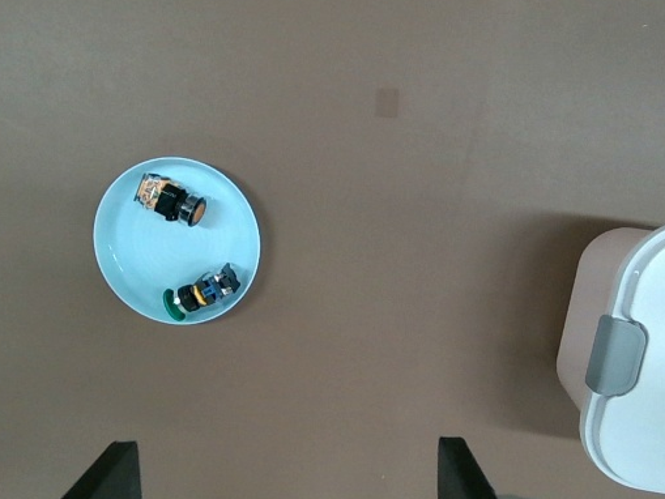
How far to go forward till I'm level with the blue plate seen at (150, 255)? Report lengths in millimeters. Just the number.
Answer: 408
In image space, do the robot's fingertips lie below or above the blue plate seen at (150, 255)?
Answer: below
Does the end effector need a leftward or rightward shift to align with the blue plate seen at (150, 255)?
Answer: left
